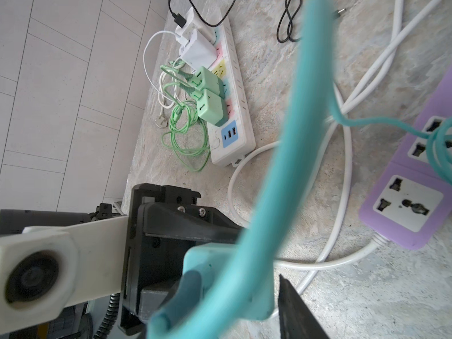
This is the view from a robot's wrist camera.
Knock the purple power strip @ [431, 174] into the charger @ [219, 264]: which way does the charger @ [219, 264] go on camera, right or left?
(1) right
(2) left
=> (2) left
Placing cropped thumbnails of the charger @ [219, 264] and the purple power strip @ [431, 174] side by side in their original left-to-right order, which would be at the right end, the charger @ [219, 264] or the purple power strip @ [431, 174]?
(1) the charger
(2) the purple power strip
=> (2) the purple power strip
